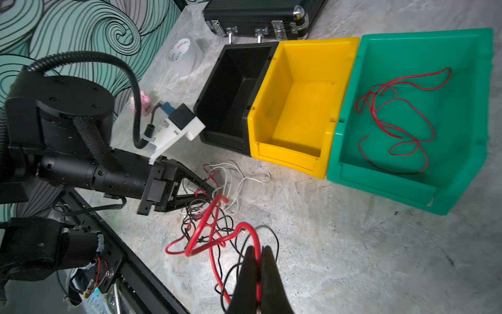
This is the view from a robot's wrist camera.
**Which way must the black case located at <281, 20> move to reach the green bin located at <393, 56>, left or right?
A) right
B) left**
A) right

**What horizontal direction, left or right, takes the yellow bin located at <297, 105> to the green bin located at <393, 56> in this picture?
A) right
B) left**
A) right

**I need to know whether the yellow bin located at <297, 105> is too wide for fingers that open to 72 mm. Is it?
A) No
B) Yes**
B) Yes

